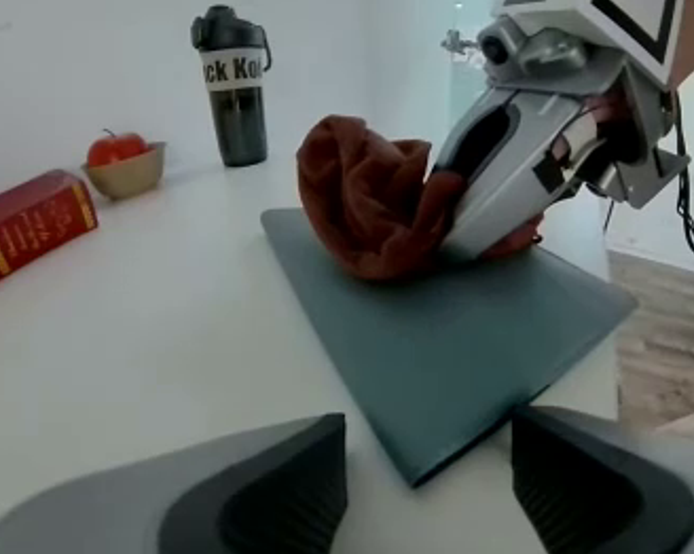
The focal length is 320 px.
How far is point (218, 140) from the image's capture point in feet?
1.47

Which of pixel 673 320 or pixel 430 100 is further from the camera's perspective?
pixel 673 320

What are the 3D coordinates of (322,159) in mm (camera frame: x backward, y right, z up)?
(-179, -15, 67)

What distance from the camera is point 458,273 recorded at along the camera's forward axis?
0.17 m

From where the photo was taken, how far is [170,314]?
0.19 metres

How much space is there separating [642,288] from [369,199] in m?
2.15

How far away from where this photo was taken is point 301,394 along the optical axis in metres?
0.13

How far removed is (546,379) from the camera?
11.1 centimetres

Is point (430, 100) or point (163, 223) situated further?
point (430, 100)

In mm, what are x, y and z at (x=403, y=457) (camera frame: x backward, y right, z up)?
(-99, 17, -61)

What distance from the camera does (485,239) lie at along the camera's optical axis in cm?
15.0

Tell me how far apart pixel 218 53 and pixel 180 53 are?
168 mm

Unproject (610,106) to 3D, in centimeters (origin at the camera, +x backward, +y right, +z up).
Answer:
(-10.6, 12.1, 8.2)

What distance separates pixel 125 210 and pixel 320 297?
12.40 inches

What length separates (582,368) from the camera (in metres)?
0.12

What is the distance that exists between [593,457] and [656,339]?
70.50 inches

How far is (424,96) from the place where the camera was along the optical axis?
977 mm

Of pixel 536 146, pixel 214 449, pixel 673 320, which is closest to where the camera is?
pixel 214 449

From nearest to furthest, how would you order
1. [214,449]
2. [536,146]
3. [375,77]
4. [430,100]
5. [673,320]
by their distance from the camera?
[214,449]
[536,146]
[375,77]
[430,100]
[673,320]

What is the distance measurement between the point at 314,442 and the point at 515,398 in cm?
7.9

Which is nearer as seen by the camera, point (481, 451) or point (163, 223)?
point (481, 451)

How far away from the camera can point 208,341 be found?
166 mm

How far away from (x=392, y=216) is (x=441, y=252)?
0.03 metres
